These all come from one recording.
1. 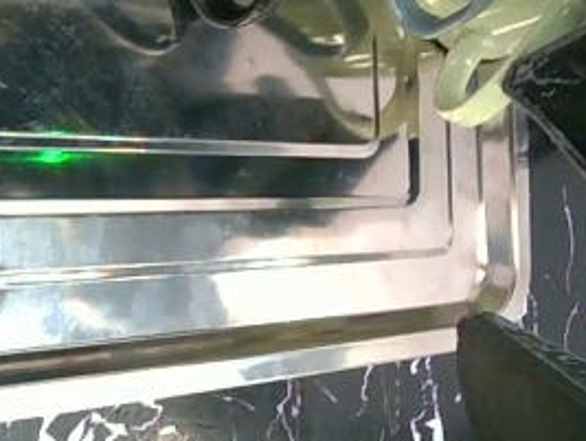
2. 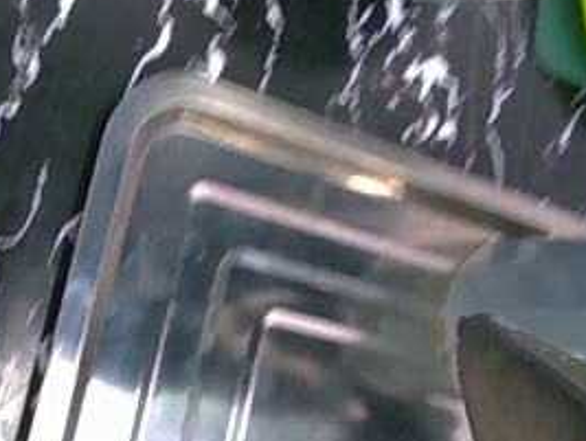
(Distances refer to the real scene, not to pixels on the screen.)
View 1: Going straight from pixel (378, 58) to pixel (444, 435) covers 7 inches.
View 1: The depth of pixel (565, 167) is 18 inches.
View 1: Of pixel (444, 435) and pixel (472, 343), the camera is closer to pixel (472, 343).
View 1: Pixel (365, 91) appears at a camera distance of 14 inches.
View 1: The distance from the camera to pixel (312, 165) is 14 inches.
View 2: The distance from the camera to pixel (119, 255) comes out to 13 inches.
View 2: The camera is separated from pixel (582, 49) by 19 inches.
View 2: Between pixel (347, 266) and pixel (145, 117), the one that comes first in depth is pixel (145, 117).
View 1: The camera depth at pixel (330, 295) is 14 inches.
